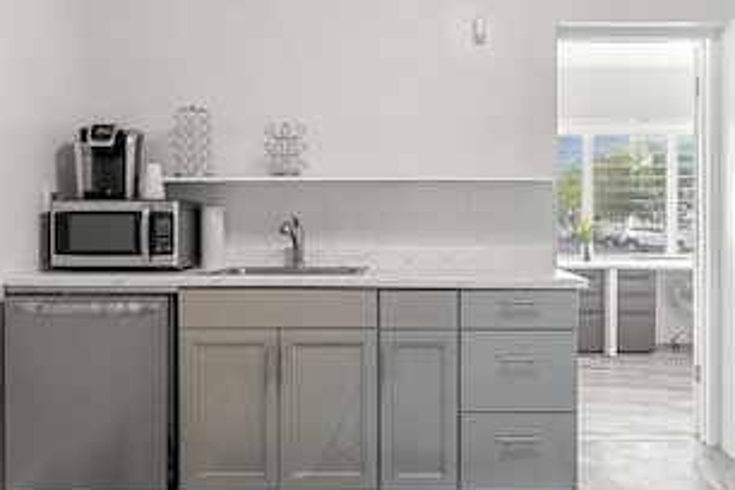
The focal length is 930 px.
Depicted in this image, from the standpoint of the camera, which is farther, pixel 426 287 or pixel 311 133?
pixel 311 133

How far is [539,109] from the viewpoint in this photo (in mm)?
4251

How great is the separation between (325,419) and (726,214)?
2.15 metres

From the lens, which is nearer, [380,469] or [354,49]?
[380,469]

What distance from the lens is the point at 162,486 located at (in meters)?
3.55

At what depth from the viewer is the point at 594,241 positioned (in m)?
7.88

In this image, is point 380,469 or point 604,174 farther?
point 604,174

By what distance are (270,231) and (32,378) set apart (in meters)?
1.26

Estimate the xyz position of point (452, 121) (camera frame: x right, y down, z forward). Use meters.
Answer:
(0.39, -0.57, 4.25)

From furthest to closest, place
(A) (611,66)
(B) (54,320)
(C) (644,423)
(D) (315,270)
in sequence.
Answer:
(A) (611,66) → (C) (644,423) → (D) (315,270) → (B) (54,320)

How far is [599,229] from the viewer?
26.1 feet

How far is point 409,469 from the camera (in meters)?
3.57

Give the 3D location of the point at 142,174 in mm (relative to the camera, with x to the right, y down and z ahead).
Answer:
(-976, -311, 4088)

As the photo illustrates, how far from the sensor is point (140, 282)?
355 cm

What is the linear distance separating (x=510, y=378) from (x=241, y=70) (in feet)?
6.08

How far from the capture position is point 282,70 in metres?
4.24

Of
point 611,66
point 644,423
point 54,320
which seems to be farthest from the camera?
point 611,66

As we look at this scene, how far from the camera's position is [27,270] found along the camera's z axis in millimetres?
3687

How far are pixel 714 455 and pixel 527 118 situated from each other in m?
1.81

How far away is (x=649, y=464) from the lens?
166 inches

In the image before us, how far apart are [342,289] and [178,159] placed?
1.15 m

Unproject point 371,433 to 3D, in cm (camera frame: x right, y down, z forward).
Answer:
(2, 72, 356)

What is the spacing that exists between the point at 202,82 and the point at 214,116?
163 millimetres
